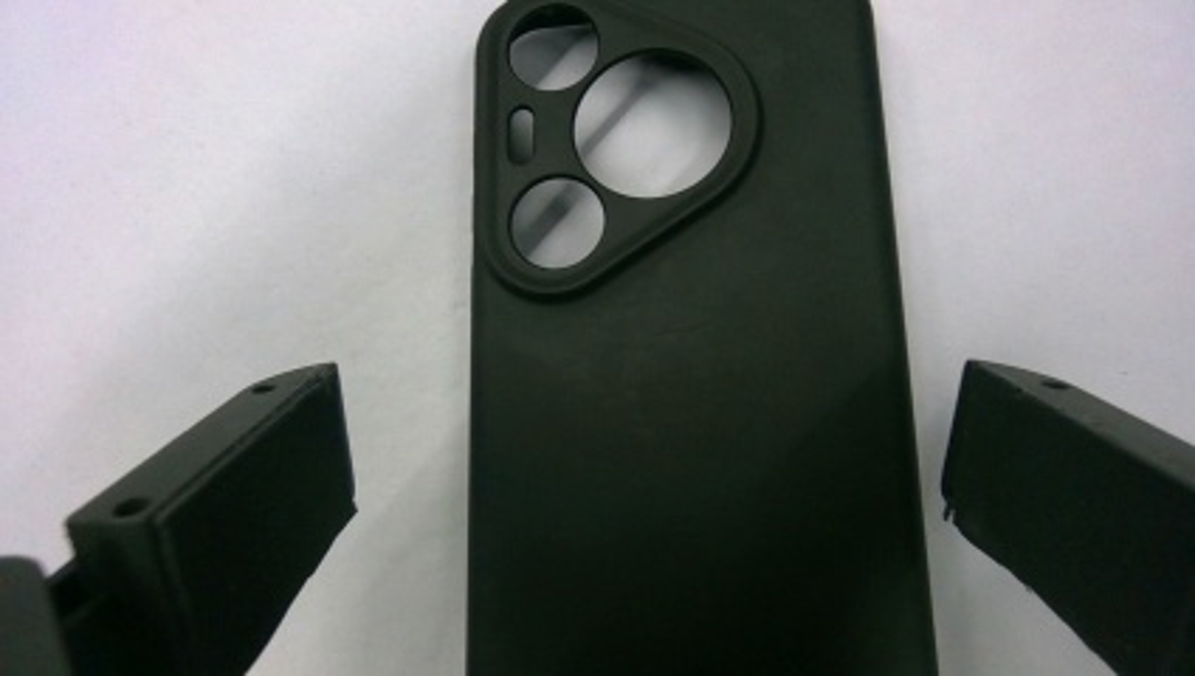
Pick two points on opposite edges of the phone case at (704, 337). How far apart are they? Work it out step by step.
Real size: about 7.9 cm
Edge pixels: (472, 337), (903, 337)
Size in pixels = 903 - 472 = 431 px
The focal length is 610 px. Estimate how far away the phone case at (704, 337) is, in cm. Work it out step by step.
Depth = focal length * real size / size in pixels = 610 * 7.9 / 431 = 11.2 cm
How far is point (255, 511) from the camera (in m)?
0.068
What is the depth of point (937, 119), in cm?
11.8
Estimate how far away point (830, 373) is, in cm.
10.9
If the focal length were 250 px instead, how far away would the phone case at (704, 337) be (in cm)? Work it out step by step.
Depth = focal length * real size / size in pixels = 250 * 7.9 / 431 = 4.6 cm
